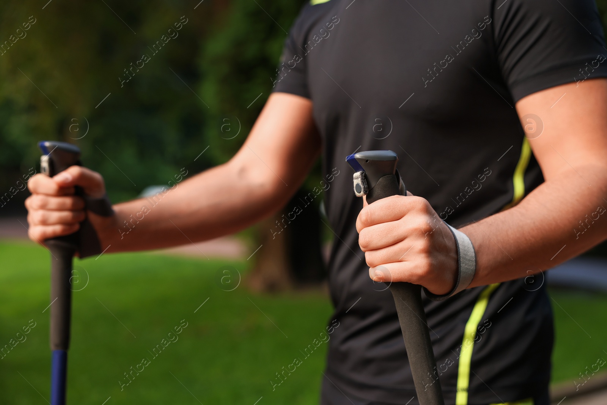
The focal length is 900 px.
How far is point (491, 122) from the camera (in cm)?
111.9
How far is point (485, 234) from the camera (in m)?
0.983
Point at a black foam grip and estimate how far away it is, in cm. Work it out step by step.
Position in the image: (60, 292)
Edge pixels: (60, 240), (60, 349)
Size in pixels = 349 - 240 = 109 px
True size ~ 14.5 cm
Distance from the camera = focal length * true size / size in pixels = 900 * 14.5 / 109 = 119.7 cm
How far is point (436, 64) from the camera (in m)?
1.132
